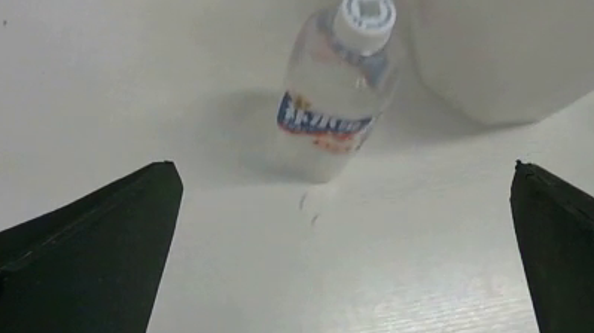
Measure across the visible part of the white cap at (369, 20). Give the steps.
True span ≈ 2.8 cm
Edges: (339, 9), (390, 29)
Apparent span = √((390 - 339)² + (29 - 9)²) = 55 px
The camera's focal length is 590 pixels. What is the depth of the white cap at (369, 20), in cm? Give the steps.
Distance from the camera = focal length · true span / apparent span = 590 · 2.8 / 55 = 30.0 cm
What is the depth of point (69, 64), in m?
0.453
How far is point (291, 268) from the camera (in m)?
0.427
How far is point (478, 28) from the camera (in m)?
0.406
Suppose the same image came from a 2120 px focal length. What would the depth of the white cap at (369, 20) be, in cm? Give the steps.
Distance from the camera = focal length · true span / apparent span = 2120 · 2.8 / 55 = 107.9 cm
